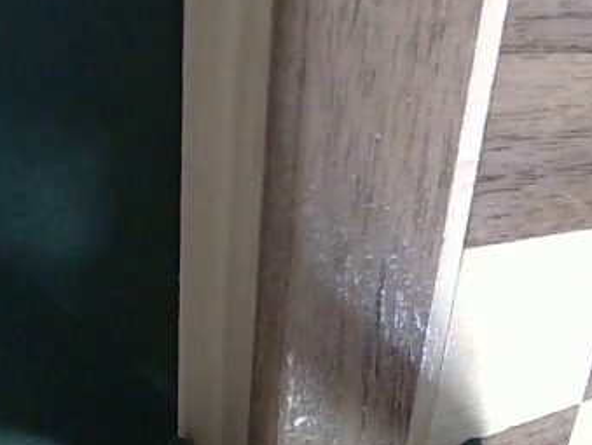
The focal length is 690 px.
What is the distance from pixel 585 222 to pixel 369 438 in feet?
0.126

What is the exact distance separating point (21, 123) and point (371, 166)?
0.121 feet

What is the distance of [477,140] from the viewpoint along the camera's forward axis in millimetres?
71

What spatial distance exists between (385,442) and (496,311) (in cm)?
2.1

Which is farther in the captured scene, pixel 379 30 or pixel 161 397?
pixel 161 397

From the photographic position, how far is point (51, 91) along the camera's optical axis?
0.073 meters

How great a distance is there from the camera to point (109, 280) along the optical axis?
0.274 ft

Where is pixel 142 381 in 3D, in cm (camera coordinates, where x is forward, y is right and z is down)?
(9.1, -2.0, 2.1)

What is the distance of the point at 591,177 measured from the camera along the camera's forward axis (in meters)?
0.083

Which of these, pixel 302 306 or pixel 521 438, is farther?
pixel 521 438

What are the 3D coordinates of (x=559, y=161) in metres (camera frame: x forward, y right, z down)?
(0.079, 0.031, -0.007)

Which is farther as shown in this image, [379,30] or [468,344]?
[468,344]

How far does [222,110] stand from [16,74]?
22 millimetres

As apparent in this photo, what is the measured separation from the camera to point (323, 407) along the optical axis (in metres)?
0.073

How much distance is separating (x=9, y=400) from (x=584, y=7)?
79mm

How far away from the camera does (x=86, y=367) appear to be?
0.086 metres

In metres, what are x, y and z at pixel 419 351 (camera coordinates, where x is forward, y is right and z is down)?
(0.078, 0.014, 0.015)

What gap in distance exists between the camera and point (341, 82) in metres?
0.061

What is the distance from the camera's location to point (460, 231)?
0.074 m

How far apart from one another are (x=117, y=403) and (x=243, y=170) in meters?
0.042

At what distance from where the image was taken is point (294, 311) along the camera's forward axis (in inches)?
2.64
